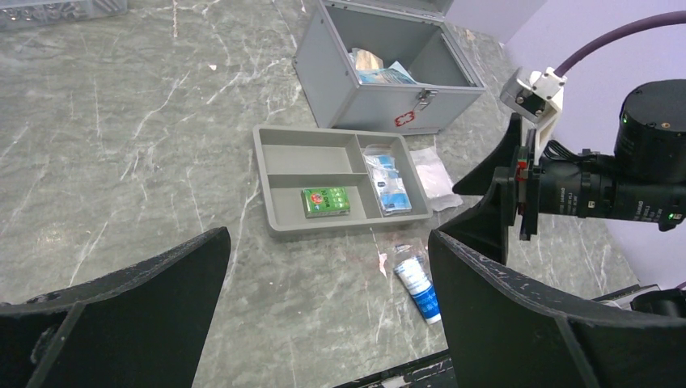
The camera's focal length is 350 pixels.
[request] Give me the side offset to the white packet located at (437, 182), measured from the fingertips. Answer in a sentence.
[reply] I need to move sideways to line up with the white packet located at (437, 182), and the move is 15.4 centimetres to the right.
[request] How far is the blue-and-white tube located at (408, 270) displaced sideways from the gripper fingers? Answer in a sentence.
[reply] Measured sideways from the fingers, the position of the blue-and-white tube located at (408, 270) is 8.8 centimetres to the right.
[request] Looking at this frame, how far are the fingertips from the green box located at (324, 200)? Answer in a sentence.
[reply] Right now, the green box located at (324, 200) is 29.1 centimetres from the gripper tips.
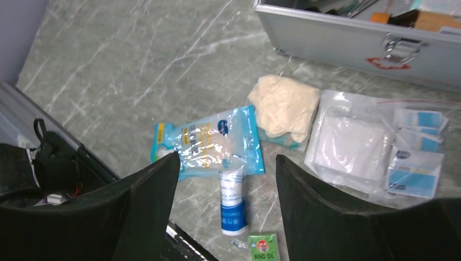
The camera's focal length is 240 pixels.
[request] Give me the side offset to the small green box located at (263, 240), measured from the fingertips. Answer in a sentence.
[reply] I need to move sideways to line up with the small green box located at (263, 240), and the move is 4.2 centimetres to the right.
[request] How far is the blue-printed packet located at (213, 141) displaced sideways from the gripper fingers? Answer in a sentence.
[reply] Measured sideways from the fingers, the position of the blue-printed packet located at (213, 141) is 2.4 centimetres to the left.
[request] Looking at this frame, how far are the fingertips from the blue-white tube located at (232, 220)? Answer in a sentence.
[reply] Right now, the blue-white tube located at (232, 220) is 18.1 centimetres from the gripper tips.
